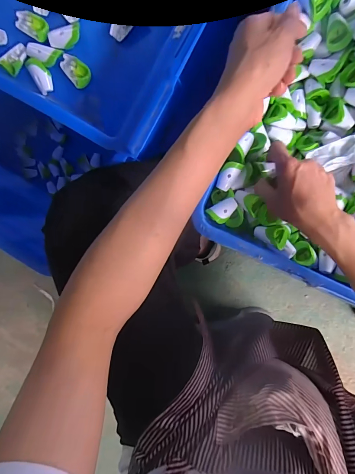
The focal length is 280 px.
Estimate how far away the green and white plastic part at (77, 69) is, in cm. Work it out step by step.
Opposite edges: (63, 54), (88, 84)
Real size ~ 5.4 cm
Size in pixels = sqrt((88 - 63)**2 + (84 - 54)**2) = 39 px
Distance = focal length * real size / size in pixels = 280 * 5.4 / 39 = 38.8 cm
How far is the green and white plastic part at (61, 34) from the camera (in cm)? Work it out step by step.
Opposite edges: (47, 35), (79, 35)
Real size ~ 4.3 cm
Size in pixels = 79 - 47 = 32 px
Distance = focal length * real size / size in pixels = 280 * 4.3 / 32 = 37.6 cm
